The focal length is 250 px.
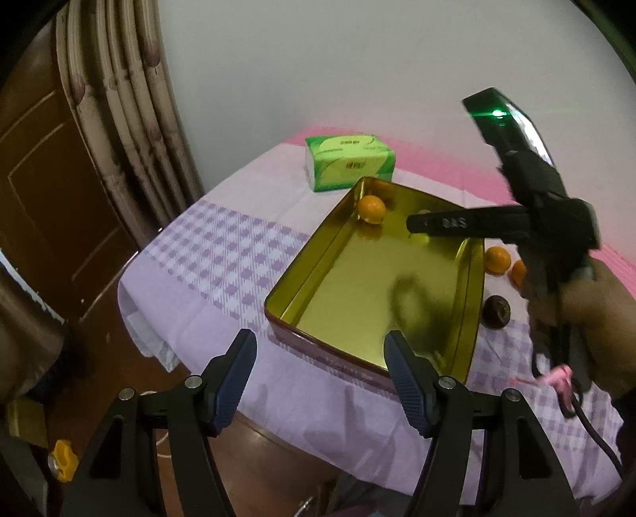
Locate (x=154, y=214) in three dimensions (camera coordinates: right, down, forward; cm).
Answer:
(-74.5, -24.7, 90.9)

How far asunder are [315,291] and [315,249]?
0.145 feet

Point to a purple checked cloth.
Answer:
(222,253)

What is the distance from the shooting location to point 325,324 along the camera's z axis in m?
0.237

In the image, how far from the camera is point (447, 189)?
382 mm

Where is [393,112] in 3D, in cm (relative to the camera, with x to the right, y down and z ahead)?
(17.3, -36.4, 46.7)

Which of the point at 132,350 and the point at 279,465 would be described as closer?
the point at 279,465

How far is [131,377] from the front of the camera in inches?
25.72

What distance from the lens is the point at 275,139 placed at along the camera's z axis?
0.689 metres

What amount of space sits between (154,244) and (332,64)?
0.547m

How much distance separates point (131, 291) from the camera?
10.56 inches

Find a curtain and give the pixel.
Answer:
[118,99]

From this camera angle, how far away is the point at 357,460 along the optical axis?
15.5 centimetres

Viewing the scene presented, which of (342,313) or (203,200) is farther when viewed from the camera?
(203,200)

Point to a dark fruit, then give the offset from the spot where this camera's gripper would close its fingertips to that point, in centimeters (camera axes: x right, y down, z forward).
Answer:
(495, 312), offset (19.1, 1.2, 8.0)

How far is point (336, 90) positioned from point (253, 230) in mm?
438

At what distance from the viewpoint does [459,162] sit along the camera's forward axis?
0.451 metres

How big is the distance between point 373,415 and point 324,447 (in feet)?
0.163

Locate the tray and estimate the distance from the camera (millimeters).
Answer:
(303, 274), 248 millimeters

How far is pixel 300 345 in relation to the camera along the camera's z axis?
0.201 metres

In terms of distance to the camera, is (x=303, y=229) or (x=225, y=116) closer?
(x=303, y=229)
